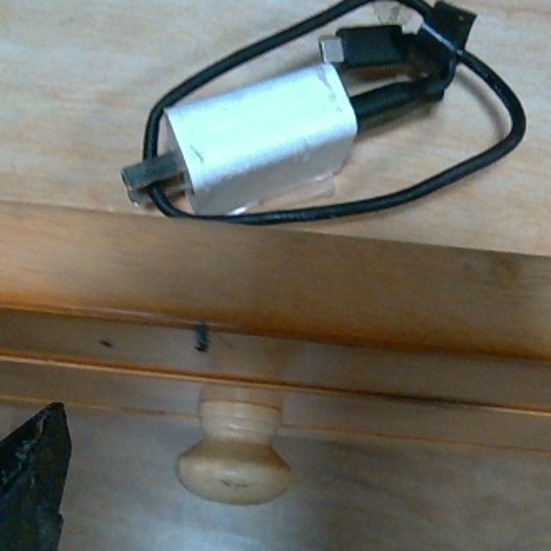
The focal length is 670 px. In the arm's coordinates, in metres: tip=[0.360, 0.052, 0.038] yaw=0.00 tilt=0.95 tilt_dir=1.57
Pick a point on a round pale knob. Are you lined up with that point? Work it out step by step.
Round pale knob: at (234, 468)
Spot straight below the gripper: (328, 419)
Error right in the image ≈ -0.015 m
Error up in the image ≈ -0.004 m
Image right, in the arm's axes = (cos(yaw), sin(yaw)) = (cos(0.00), sin(0.00)) = (1.000, 0.000)
Image up, in the arm's axes = (-sin(yaw), cos(yaw)) = (0.000, 1.000)
Move = error right * image right + error up * image up = -0.015 * (1.000, 0.000) + (-0.004) * (0.000, 1.000) = (-0.015, -0.004) m
New position = tip + move = (0.360, 0.052) + (-0.015, -0.004) = (0.345, 0.048) m
Length of the move = sqrt((-0.015)^2 + (-0.004)^2) = 0.016 m
Lined up (within 0.02 m)? 0.016 < 0.02, so yes
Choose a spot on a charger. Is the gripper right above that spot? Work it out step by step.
Charger: at (251, 151)
Spot straight below the gripper: (328, 419)
Error right in the image ≈ -0.015 m
Error up in the image ≈ 0.075 m
Image right, in the arm's axes = (cos(yaw), sin(yaw)) = (cos(0.00), sin(0.00)) = (1.000, 0.000)
Image up, in the arm's axes = (-sin(yaw), cos(yaw)) = (0.000, 1.000)
Move = error right * image right + error up * image up = -0.015 * (1.000, 0.000) + 0.075 * (0.000, 1.000) = (-0.015, 0.075) m
New position = tip + move = (0.360, 0.052) + (-0.015, 0.075) = (0.345, 0.127) m
Length of the move = sqrt((-0.015)^2 + 0.075^2) = 0.076 m
Lined up (within 0.02 m)? 0.076 >= 0.02, so no
